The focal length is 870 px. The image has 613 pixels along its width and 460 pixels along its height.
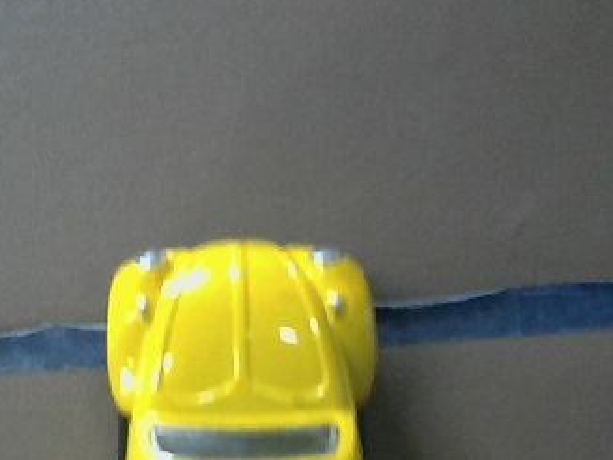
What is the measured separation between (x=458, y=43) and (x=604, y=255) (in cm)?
5.1

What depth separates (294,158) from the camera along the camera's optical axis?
0.176m

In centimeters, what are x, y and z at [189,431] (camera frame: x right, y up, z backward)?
(-1.8, -3.1, -13.2)

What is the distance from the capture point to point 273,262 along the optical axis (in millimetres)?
143

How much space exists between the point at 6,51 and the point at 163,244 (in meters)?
0.052

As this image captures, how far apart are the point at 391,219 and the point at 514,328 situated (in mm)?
31

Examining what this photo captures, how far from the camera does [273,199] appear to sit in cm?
17.4

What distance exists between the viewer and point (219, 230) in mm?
172

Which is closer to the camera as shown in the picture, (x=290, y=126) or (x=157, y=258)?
(x=157, y=258)

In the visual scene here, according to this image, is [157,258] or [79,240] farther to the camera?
[79,240]

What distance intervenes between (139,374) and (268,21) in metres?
0.081

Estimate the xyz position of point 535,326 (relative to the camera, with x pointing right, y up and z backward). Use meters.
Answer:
(0.044, -0.019, -0.174)

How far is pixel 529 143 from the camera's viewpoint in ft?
0.596

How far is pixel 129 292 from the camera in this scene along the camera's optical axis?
0.145 meters

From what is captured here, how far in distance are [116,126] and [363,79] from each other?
0.167 ft

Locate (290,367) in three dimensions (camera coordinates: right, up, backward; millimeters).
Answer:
(-3, -22, -137)

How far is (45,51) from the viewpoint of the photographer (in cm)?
17.6

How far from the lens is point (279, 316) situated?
13.9 centimetres

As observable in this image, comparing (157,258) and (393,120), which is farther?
(393,120)

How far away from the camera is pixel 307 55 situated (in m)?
0.181
